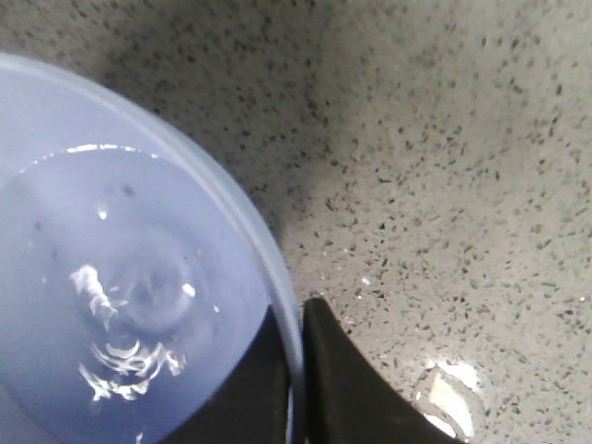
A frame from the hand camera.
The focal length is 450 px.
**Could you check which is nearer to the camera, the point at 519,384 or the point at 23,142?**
The point at 23,142 is closer.

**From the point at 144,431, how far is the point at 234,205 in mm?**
Straight line: 81mm.

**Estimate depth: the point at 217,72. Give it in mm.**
159mm from the camera.

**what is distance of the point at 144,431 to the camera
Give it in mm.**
The depth is 144mm.

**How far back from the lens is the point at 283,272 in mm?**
The point at 283,272 sits about 113mm away.

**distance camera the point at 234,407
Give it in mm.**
70mm.

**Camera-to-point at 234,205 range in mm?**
Its depth is about 121mm.

